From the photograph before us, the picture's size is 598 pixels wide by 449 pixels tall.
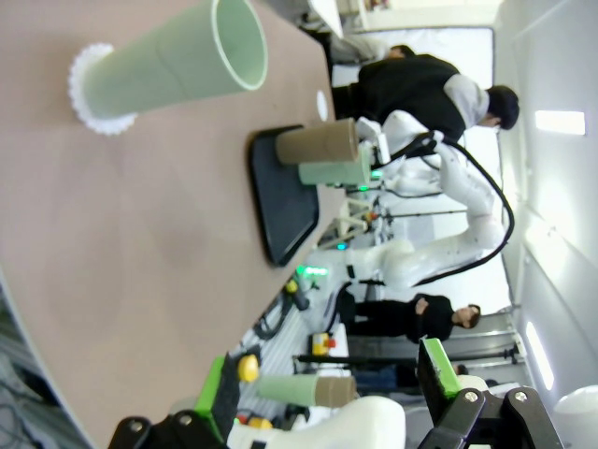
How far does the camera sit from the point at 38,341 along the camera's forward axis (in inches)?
8.59

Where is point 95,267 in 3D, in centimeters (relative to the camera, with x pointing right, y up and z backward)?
(-19.0, -3.5, -28.9)

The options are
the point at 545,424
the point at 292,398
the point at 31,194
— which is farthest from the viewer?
the point at 292,398

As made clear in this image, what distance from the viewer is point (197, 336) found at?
16.88 inches

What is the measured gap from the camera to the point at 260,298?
60.3 centimetres

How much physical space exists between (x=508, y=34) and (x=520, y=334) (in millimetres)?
3530

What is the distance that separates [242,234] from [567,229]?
3172 mm

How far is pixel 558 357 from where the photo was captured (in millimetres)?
2521

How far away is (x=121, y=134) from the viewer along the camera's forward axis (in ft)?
1.053

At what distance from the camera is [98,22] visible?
0.279 meters

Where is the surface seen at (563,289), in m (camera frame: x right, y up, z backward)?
(2.597, -0.548, -2.479)

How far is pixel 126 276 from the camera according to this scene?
327mm

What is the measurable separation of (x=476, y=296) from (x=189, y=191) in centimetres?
434.3

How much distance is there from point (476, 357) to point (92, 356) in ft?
13.813

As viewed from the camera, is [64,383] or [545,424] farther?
[64,383]

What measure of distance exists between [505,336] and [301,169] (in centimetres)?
414.2

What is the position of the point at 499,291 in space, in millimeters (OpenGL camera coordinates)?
(2689, -768, -3804)

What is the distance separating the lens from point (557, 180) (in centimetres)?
248.2

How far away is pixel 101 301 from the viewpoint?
0.962 feet

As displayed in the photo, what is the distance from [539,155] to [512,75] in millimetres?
969

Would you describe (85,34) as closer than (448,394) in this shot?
No

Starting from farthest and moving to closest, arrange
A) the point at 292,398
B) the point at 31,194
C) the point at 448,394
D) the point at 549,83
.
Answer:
the point at 549,83
the point at 292,398
the point at 31,194
the point at 448,394

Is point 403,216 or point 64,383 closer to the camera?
point 64,383
